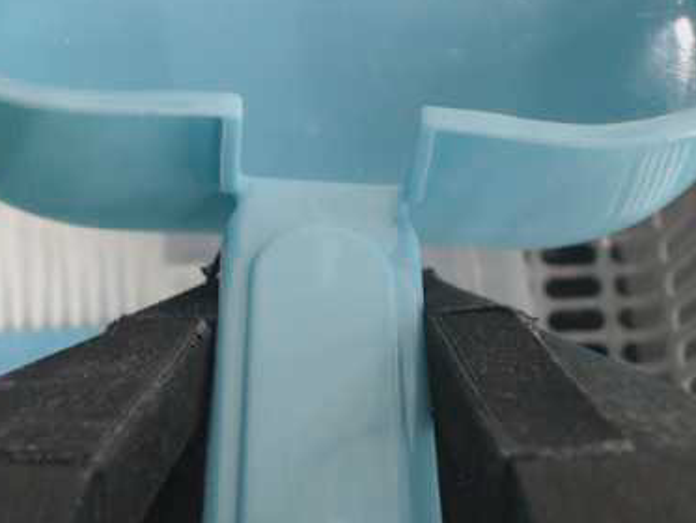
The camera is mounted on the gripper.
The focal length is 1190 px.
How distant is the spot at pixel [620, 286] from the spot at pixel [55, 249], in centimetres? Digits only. 22.6
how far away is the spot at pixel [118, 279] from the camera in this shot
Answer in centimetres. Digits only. 38.6
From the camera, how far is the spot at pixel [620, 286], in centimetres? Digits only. 48.1
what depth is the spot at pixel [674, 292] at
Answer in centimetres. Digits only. 45.0
